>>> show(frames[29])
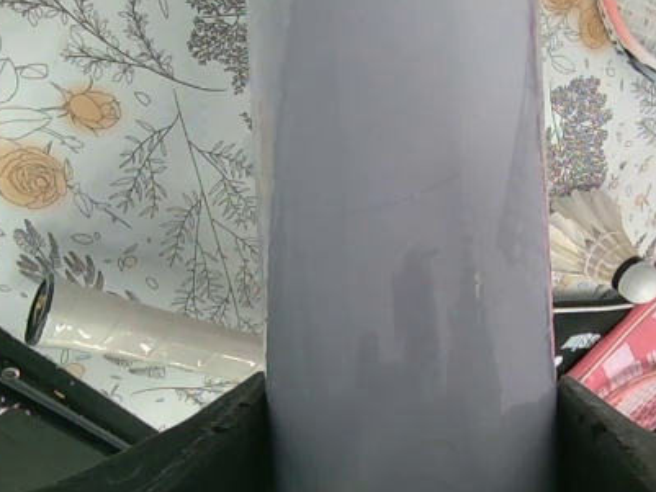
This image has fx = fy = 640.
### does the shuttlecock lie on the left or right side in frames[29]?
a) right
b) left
a

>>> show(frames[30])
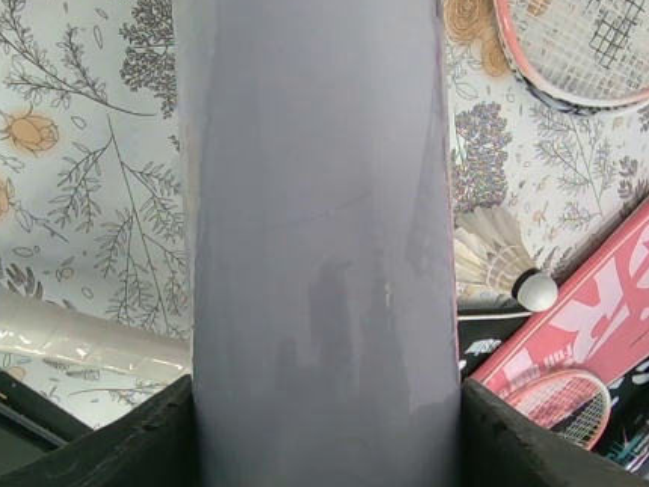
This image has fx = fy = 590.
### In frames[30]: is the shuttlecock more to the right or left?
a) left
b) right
b

